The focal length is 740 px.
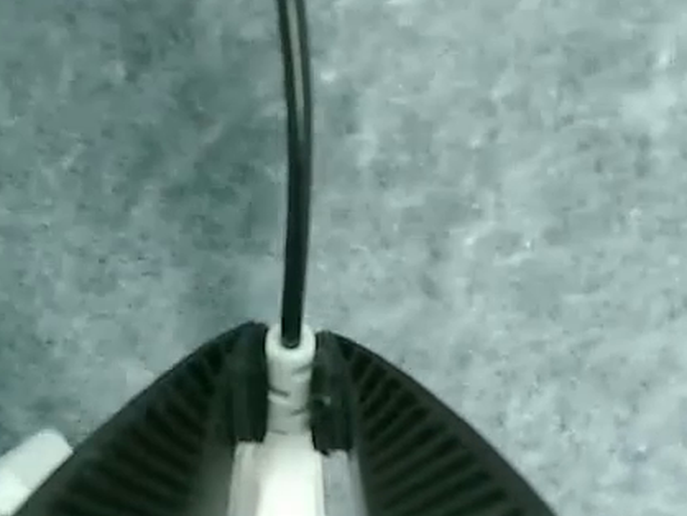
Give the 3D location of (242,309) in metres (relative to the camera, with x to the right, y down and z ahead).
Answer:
(-0.022, 0.011, 0.161)

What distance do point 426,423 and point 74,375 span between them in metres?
0.095

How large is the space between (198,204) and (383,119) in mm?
44

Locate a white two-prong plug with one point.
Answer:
[281,483]

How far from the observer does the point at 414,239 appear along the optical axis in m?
0.155

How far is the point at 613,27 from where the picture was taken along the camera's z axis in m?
0.145

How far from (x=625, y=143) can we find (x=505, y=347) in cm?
4.8

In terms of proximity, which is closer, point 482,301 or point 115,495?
point 115,495

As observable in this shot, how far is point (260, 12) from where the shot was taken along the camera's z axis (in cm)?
15.0

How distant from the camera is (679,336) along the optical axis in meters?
0.153

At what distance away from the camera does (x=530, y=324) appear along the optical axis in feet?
0.511

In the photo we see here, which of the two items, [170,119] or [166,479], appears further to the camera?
[170,119]

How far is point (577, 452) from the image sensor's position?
0.523 ft

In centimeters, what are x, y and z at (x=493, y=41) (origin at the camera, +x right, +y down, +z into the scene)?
(3.0, -4.4, 14.7)

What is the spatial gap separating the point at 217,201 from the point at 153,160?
0.053ft

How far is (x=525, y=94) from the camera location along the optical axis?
0.148m

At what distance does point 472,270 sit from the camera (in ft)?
0.508

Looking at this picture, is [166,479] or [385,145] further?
[385,145]
